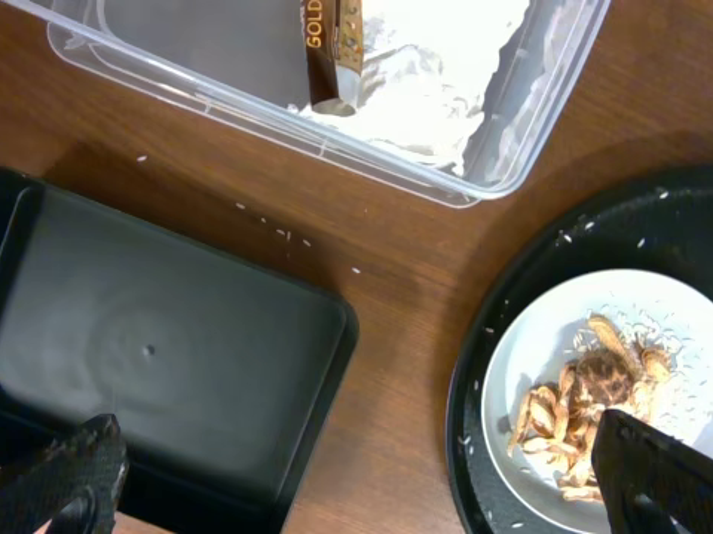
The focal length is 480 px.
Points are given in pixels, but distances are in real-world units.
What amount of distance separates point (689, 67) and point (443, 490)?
0.352 m

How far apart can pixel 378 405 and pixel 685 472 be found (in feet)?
0.964

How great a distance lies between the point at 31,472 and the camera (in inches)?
2.77

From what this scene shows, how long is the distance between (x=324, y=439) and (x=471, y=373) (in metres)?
0.118

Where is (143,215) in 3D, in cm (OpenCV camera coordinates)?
(-15.3, -3.7, 34.9)

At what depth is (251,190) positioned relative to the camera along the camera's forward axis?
346mm

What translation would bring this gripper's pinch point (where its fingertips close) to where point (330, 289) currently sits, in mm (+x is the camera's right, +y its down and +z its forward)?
(-19, -17, 254)

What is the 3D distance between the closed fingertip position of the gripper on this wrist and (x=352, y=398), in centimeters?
26.5

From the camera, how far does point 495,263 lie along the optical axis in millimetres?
345

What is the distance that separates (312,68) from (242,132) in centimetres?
8.0

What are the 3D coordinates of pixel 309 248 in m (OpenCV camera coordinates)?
(-0.033, -0.013, 0.347)

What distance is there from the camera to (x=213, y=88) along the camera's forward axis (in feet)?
0.812

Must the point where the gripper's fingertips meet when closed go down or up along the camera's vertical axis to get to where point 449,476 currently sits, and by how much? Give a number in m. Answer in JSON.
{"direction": "down", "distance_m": 0.113}

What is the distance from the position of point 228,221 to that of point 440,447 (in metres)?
0.226

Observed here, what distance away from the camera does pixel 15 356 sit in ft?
1.159

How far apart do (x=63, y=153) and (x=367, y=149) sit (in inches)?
8.93

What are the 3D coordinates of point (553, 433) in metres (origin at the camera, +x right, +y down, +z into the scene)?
(0.138, 0.117, 0.333)

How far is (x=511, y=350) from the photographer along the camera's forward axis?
34.0 centimetres

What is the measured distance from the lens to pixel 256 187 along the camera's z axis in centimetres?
34.6

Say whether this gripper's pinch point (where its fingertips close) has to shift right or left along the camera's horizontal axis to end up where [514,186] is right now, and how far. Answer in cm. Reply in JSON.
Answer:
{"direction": "right", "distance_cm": 7.7}

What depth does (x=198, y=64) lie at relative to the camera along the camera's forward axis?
0.341m

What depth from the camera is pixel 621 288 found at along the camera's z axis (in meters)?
0.332
